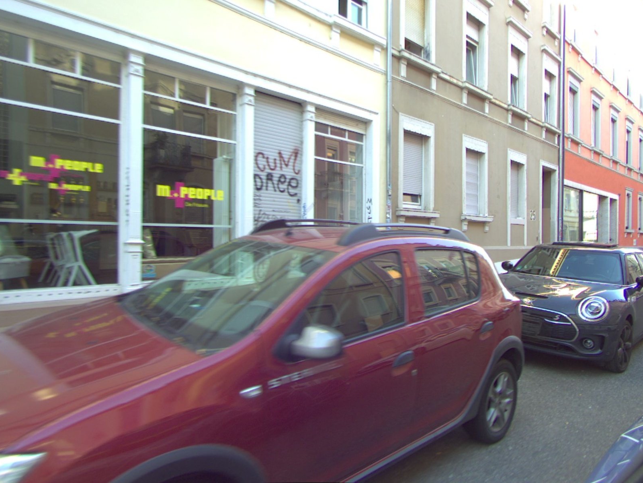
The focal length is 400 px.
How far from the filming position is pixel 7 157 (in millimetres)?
10301

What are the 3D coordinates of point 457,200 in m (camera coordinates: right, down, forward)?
(3.38, -0.97, 9.97)

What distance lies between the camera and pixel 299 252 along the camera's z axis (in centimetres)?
226

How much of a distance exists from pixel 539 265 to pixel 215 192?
5570mm

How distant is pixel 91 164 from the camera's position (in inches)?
192

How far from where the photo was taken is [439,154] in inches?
373

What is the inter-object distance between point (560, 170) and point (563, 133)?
1.31 meters

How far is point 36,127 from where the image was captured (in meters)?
8.23

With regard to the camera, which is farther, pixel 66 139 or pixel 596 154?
pixel 596 154

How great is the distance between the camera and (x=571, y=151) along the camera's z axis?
15.1m

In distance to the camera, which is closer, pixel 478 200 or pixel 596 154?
pixel 478 200

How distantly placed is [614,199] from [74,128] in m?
22.8

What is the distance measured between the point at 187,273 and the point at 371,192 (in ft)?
19.4

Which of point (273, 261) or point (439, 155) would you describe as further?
point (439, 155)

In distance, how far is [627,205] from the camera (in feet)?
67.4

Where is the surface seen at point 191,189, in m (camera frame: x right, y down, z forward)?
(-1.88, -0.72, 5.71)

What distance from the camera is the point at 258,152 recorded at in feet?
21.0

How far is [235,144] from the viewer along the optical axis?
6269mm

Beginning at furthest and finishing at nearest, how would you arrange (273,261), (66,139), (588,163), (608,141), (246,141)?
(608,141)
(588,163)
(66,139)
(246,141)
(273,261)

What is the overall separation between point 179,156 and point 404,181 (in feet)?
18.8

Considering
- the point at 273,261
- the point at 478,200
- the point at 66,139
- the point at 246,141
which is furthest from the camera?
the point at 478,200

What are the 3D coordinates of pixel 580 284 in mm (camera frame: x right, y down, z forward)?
(3265, 518, 5110)

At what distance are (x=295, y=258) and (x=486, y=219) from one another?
32.2ft
